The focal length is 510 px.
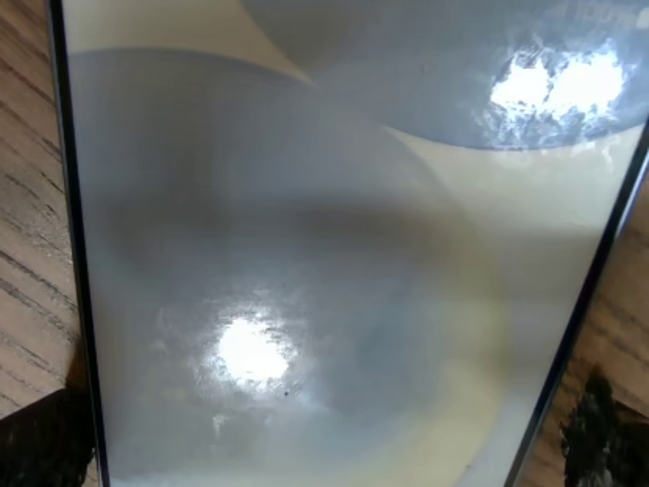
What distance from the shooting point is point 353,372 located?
8.8cm

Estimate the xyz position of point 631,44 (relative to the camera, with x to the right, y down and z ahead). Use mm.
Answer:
(40, -26, 65)

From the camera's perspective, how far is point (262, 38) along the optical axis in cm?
6.5

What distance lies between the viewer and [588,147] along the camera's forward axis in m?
0.071

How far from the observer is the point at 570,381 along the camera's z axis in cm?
9.1

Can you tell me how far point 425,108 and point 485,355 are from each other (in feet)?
0.143

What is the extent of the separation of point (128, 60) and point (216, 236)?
0.027 m

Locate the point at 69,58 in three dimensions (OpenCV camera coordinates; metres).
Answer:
(-0.034, -0.025, 0.069)

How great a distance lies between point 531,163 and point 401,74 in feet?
0.075

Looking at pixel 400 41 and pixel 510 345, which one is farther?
pixel 510 345

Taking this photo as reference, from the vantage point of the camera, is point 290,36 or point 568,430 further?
point 568,430

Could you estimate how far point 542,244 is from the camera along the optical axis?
0.253 ft

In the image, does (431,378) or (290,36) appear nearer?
(290,36)

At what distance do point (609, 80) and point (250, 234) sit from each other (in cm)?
5.5

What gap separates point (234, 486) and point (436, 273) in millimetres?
60

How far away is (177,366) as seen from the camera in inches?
3.51

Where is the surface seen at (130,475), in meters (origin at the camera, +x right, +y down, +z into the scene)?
(-0.039, 0.046, 0.102)

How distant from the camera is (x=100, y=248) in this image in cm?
8.1

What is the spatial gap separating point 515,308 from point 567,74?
1.45 inches

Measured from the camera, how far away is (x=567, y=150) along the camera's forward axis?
0.233 ft

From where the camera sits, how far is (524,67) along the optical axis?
6.6cm
